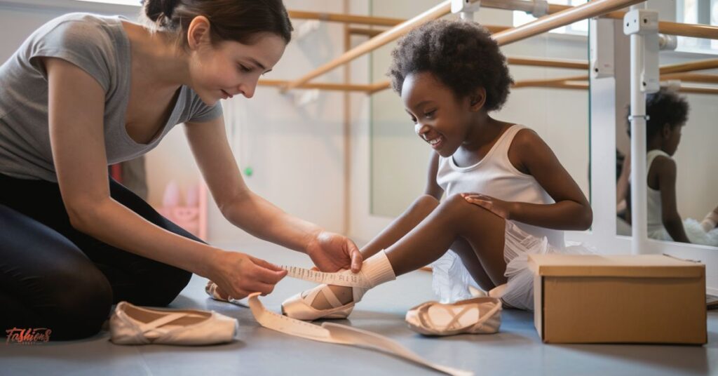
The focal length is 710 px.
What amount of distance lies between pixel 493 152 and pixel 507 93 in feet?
0.64

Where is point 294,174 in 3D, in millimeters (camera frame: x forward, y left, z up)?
(3648, 330, 70)

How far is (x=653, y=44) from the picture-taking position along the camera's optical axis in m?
1.75

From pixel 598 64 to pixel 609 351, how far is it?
1.13 metres

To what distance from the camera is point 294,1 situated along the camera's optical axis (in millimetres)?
3566

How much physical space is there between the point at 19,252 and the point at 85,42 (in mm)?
352

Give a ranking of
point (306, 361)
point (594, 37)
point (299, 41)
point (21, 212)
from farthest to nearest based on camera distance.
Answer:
point (299, 41) → point (594, 37) → point (21, 212) → point (306, 361)

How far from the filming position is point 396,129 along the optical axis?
10.3 feet

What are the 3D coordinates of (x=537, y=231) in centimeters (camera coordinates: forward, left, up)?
(140, -35, -9)

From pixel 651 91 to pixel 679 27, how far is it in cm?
16

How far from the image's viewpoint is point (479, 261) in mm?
1396

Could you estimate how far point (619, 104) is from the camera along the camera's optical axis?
79.4 inches

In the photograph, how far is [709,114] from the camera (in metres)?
1.73

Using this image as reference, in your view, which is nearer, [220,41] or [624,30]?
[220,41]

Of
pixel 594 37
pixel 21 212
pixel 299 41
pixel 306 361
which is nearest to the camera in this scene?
pixel 306 361

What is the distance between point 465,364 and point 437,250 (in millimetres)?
344

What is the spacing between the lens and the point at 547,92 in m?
2.03

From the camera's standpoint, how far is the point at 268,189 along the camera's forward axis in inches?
141

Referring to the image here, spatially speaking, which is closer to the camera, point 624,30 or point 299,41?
point 624,30

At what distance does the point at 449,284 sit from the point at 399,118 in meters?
1.67

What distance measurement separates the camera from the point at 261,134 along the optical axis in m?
3.55

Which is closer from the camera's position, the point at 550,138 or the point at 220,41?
the point at 220,41

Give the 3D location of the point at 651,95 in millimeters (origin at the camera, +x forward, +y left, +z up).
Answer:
(1856, -765, 242)
